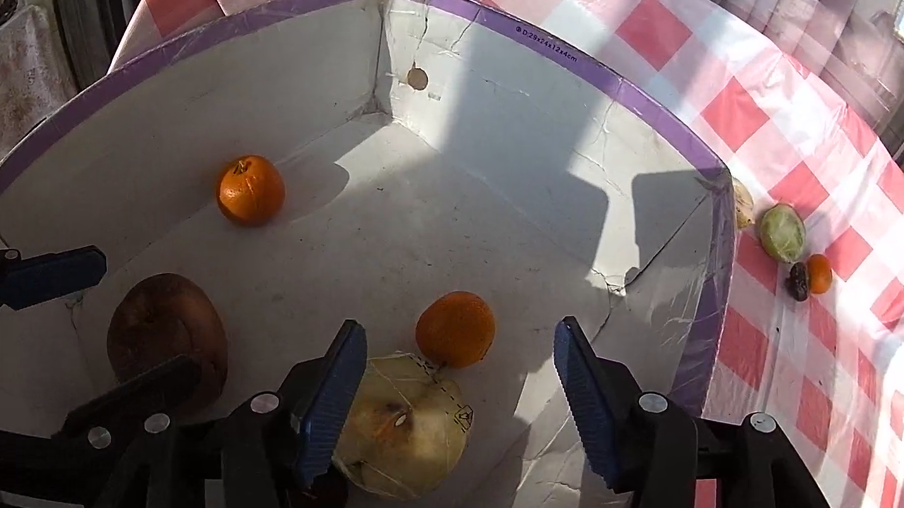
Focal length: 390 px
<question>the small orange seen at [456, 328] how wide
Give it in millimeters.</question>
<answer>approx. 38 millimeters</answer>
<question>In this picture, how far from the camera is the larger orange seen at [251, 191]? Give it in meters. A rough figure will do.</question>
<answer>approx. 0.20 meters</answer>
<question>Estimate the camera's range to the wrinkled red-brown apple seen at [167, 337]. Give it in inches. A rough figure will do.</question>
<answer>approx. 5 inches</answer>
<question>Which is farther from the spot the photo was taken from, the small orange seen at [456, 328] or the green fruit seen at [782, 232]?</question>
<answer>the green fruit</answer>
